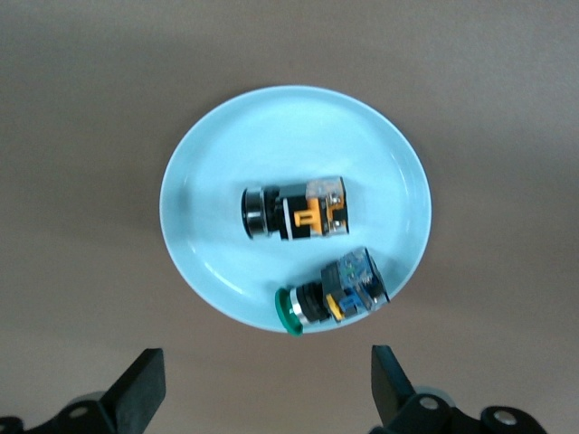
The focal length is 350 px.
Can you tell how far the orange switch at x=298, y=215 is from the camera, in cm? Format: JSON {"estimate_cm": 21.9}
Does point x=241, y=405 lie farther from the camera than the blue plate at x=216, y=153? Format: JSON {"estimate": true}
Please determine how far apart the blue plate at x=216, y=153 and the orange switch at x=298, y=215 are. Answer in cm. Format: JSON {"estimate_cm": 7.4}
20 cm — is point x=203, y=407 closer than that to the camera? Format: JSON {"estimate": false}
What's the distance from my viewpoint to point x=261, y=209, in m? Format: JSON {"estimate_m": 0.222}
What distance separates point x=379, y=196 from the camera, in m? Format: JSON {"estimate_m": 0.249}
